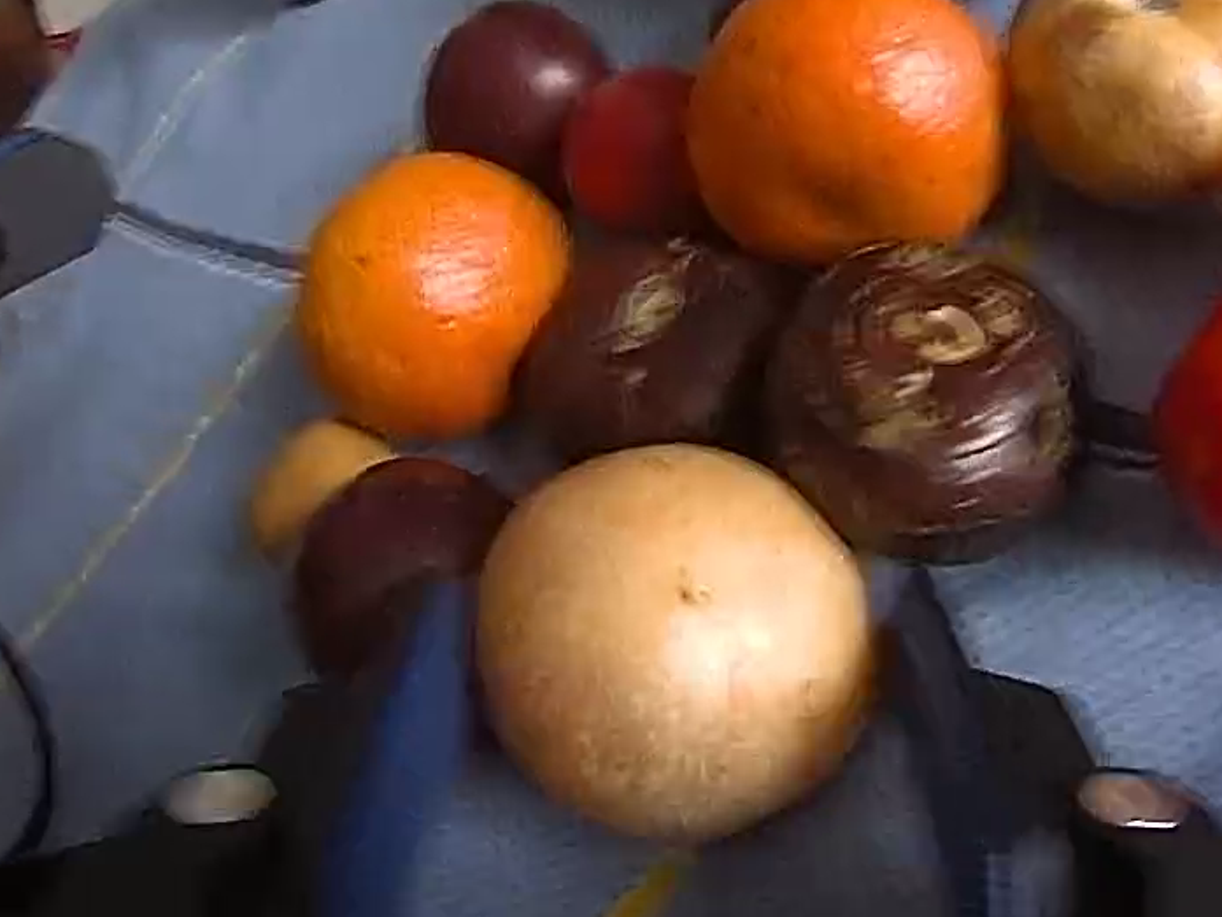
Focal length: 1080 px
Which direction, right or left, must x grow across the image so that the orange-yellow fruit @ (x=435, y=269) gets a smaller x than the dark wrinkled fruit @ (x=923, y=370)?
Right
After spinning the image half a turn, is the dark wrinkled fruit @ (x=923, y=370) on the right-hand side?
No
